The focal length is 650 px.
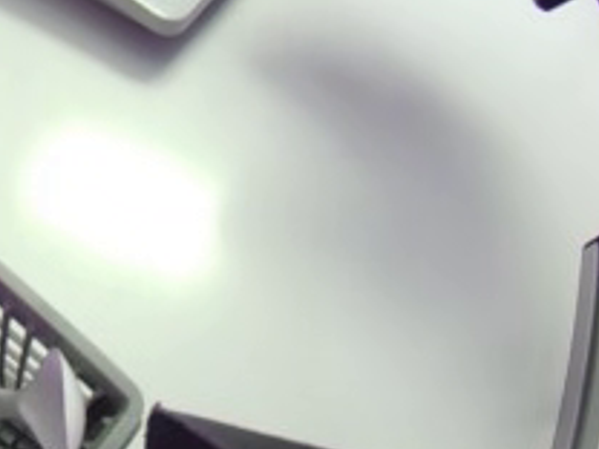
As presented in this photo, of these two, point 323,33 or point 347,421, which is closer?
point 347,421

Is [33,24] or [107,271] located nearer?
[107,271]

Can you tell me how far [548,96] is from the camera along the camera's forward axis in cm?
45.8

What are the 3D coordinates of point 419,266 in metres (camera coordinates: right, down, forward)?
(0.063, 0.020, 0.335)

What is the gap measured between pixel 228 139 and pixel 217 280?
0.245ft

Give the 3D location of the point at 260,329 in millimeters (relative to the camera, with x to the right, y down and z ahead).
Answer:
(-16, 45, 283)

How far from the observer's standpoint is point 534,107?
44.2 cm

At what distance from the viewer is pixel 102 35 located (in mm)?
319

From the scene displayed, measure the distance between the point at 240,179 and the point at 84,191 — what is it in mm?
75

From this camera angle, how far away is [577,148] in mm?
447

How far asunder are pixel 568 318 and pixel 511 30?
221 millimetres

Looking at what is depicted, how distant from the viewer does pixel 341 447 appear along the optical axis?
27.6 centimetres

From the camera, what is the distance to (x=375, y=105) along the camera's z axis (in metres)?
0.373

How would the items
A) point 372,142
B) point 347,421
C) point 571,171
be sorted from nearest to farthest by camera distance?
point 347,421
point 372,142
point 571,171

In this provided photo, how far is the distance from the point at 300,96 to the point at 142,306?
15.1 cm

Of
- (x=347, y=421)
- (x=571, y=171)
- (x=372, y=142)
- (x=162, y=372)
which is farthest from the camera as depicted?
(x=571, y=171)

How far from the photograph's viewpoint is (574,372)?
1.139 feet

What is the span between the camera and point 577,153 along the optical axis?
444 millimetres

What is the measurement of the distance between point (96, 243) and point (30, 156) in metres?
0.051

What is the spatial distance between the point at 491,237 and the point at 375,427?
0.448 ft

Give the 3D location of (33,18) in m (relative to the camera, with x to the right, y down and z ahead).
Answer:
(-0.131, -0.110, 0.307)

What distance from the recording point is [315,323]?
0.296 metres

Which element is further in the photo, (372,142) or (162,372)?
(372,142)
